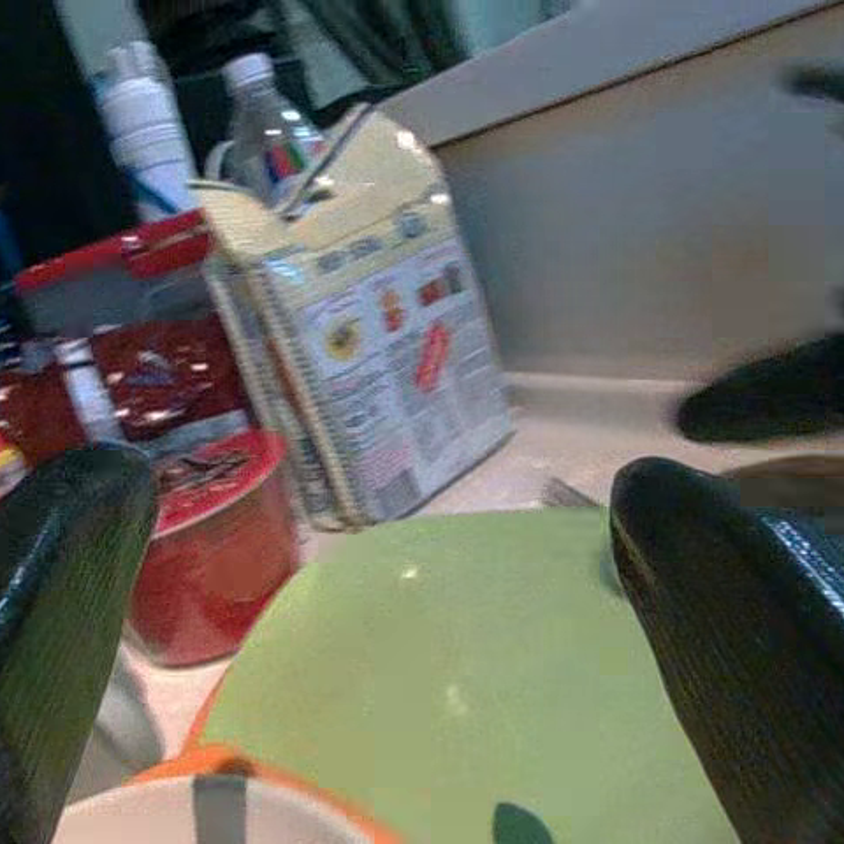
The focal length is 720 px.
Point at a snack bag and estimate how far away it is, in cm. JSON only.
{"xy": [347, 294], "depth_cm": 40.1}
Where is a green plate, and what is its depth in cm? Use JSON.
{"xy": [452, 672], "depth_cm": 29.0}
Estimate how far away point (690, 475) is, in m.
0.087
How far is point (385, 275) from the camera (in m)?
0.415
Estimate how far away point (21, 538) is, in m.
0.070
